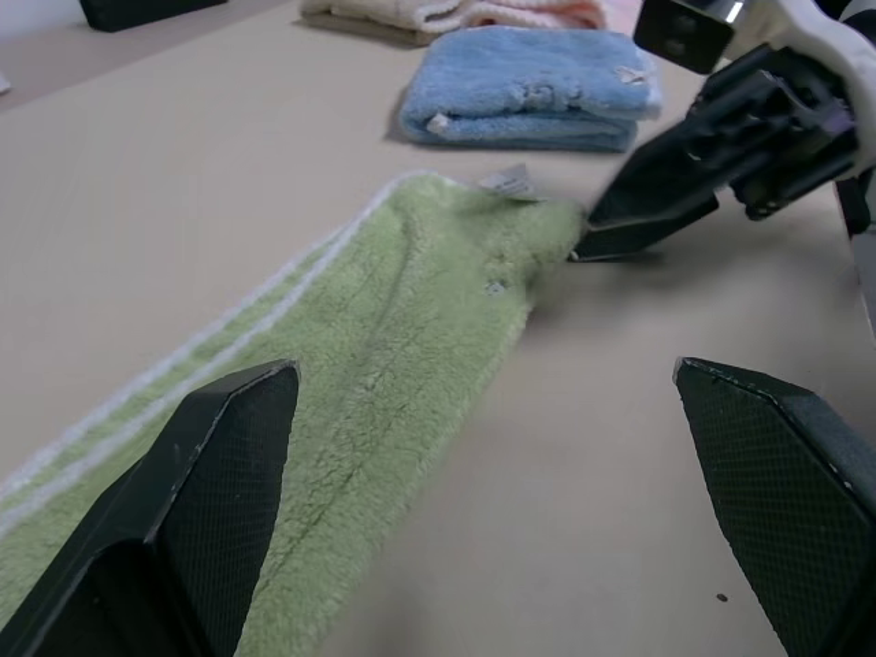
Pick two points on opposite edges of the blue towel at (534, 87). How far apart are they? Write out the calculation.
Real size ≈ 15.6 cm
Opposite edges: (410, 83), (659, 92)
Size in the image = √((659 - 410)² + (92 - 83)²) = 249 px
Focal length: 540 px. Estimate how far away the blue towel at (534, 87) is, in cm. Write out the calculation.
Depth = focal length × real size / size in the image = 540 × 15.6 / 249 = 33.8 cm
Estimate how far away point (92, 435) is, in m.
0.175
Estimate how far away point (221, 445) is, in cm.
6.9
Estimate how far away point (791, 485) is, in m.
0.068
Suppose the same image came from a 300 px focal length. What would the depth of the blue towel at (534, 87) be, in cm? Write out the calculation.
Depth = focal length × real size / size in the image = 300 × 15.6 / 249 = 18.8 cm
